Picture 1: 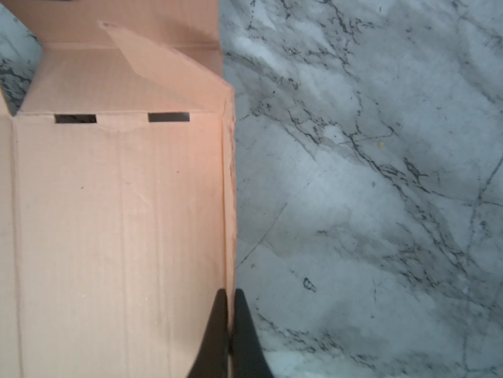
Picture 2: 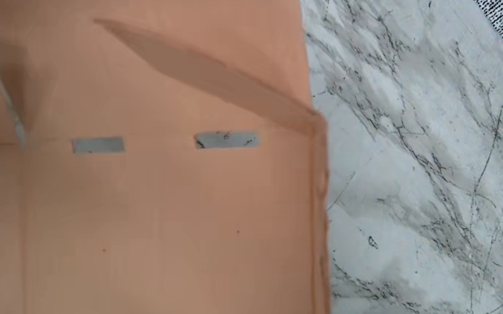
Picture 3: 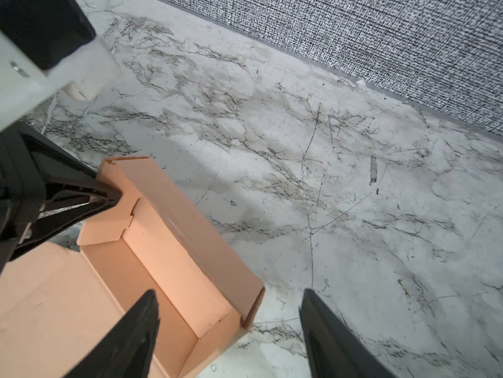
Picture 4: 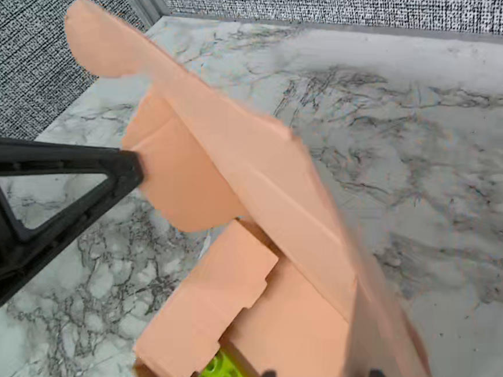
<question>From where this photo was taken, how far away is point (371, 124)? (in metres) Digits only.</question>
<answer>0.330</answer>
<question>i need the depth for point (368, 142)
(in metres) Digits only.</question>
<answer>0.321</answer>
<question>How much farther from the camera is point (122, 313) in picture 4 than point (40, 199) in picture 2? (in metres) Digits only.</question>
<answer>0.193</answer>
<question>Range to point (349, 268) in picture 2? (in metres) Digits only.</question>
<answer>0.215</answer>
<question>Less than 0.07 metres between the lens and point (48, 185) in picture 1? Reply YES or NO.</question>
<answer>NO</answer>
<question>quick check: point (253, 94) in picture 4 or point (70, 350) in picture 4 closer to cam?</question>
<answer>point (70, 350) in picture 4</answer>
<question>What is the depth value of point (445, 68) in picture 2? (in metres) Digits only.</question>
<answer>0.306</answer>
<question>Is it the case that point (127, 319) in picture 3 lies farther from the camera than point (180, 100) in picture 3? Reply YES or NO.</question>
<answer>NO</answer>
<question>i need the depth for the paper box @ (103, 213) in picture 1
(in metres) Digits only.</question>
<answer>0.102</answer>
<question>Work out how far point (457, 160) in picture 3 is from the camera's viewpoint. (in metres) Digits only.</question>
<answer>0.348</answer>
